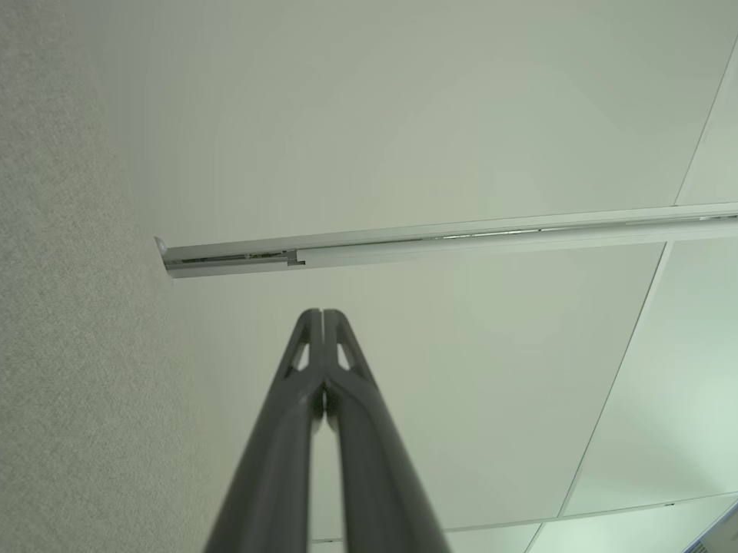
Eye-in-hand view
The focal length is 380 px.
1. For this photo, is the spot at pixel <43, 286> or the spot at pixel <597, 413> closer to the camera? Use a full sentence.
Of the spot at pixel <43, 286> and the spot at pixel <597, 413>, the camera is closer to the spot at pixel <43, 286>.
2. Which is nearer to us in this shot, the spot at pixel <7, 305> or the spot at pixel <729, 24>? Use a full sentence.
Checking the spot at pixel <7, 305> against the spot at pixel <729, 24>, the one with less depth is the spot at pixel <7, 305>.
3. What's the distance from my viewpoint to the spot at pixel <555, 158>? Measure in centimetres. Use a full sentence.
The estimated depth of the spot at pixel <555, 158> from the camera is 71.8 centimetres.
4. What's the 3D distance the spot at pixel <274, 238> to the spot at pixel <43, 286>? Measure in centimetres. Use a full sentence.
Measured point to point, the spot at pixel <274, 238> and the spot at pixel <43, 286> are 52.9 centimetres apart.
